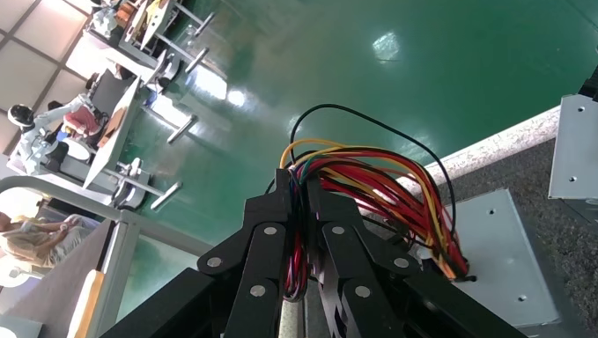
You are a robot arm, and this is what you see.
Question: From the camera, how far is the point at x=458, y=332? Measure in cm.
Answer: About 8.8 cm from the camera.

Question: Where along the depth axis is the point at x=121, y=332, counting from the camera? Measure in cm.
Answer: It's 8.0 cm away.

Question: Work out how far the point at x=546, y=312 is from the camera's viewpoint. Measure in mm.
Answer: It's roughly 325 mm from the lens.

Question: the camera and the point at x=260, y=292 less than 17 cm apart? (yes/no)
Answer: yes

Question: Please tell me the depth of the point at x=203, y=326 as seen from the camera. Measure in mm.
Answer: I'd estimate 96 mm.

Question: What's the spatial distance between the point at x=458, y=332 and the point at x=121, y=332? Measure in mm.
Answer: 75 mm

